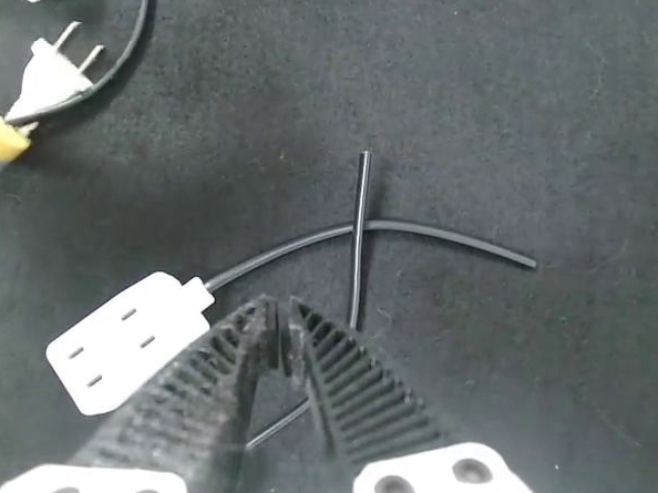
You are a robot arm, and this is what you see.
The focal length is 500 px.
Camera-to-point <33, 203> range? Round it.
20 cm
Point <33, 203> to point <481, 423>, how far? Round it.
19 cm
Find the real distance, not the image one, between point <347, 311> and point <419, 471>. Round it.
11 cm
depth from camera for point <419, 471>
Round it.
8 cm
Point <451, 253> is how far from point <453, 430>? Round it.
11 cm
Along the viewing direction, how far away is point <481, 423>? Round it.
18 cm
